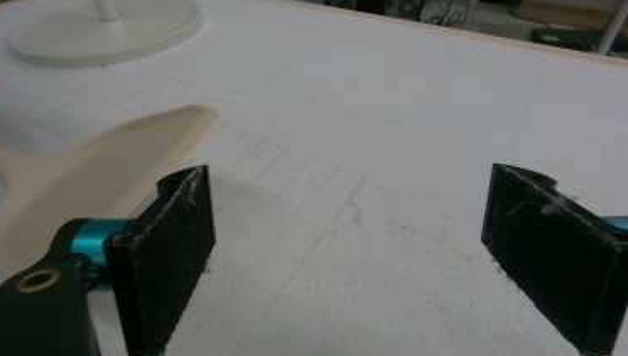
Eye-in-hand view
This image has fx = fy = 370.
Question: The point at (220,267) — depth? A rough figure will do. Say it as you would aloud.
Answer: Eighteen centimetres

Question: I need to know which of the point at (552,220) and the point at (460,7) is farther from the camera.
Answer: The point at (460,7)

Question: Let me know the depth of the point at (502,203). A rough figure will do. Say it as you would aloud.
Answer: Nine centimetres

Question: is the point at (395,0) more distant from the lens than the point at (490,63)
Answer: Yep

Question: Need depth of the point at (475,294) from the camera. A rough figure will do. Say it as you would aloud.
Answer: Seventeen centimetres

